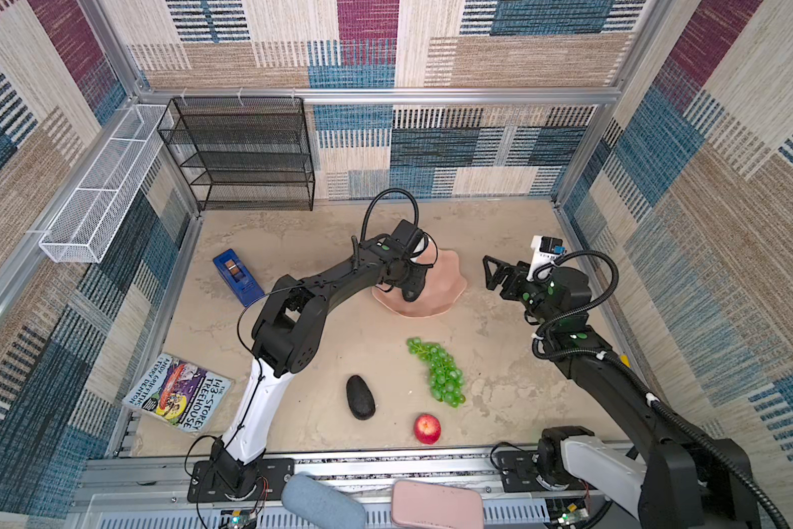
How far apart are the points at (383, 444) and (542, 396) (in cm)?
37.1
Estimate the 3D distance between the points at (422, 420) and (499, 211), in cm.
69.5
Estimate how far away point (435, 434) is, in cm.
76.1
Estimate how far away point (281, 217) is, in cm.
120.5
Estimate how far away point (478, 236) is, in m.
1.150
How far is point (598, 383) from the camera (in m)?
0.553
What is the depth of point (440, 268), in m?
1.032
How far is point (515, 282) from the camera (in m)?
0.745
